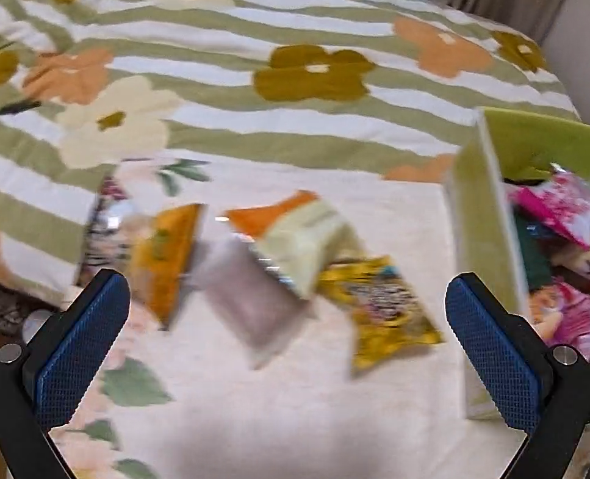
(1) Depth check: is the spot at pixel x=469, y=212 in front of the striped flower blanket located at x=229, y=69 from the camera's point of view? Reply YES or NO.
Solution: YES
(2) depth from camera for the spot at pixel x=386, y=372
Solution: 33.8 cm
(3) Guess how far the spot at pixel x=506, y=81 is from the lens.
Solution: 86.1 cm
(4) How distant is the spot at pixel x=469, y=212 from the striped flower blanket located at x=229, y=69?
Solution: 63.8 cm
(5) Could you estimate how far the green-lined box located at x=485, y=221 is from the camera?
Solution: 32.5 cm
